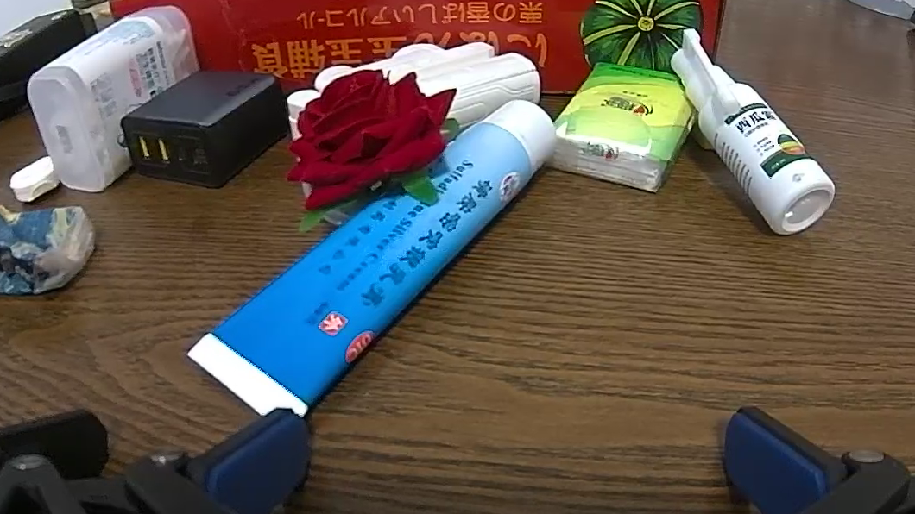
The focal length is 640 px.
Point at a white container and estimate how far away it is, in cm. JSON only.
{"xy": [104, 107], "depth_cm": 23.7}
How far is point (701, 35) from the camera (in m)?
0.286
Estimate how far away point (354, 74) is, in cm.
20.6
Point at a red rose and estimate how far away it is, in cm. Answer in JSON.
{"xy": [368, 133], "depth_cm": 19.5}
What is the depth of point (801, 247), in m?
0.221
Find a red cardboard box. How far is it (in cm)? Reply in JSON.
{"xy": [432, 25], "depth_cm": 29.1}
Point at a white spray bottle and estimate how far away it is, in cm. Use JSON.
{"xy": [756, 146], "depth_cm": 22.2}
